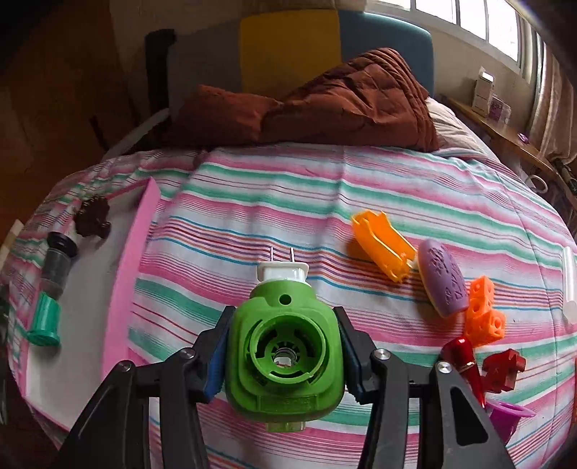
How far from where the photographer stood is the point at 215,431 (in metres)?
0.106

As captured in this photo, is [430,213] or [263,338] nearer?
[263,338]

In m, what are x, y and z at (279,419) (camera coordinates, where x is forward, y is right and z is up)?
(0.071, -0.002, -0.068)

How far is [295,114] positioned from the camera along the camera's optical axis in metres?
0.285

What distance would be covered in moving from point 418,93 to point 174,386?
0.549 metres

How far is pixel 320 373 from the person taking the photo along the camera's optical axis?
7.7 centimetres

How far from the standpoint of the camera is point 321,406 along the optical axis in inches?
2.82

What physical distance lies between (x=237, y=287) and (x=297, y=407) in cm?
11.8

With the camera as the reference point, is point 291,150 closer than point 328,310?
No

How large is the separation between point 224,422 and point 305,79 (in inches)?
36.02

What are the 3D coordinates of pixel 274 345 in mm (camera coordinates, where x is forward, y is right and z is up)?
(86, -4, -39)

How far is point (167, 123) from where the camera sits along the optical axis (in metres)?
0.821

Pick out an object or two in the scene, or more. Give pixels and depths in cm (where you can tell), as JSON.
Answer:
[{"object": "green spool", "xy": [43, 321]}, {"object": "shallow pink-edged tray", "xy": [126, 253], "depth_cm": 16.9}, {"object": "striped bedspread", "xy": [289, 202], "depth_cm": 23.7}, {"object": "grey-and-black canister", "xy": [58, 260]}]

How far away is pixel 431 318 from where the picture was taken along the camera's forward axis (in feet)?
0.487

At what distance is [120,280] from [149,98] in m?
1.187

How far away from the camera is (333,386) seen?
3.00 inches

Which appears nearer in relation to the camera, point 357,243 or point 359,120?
point 357,243

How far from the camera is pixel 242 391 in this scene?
0.075 m
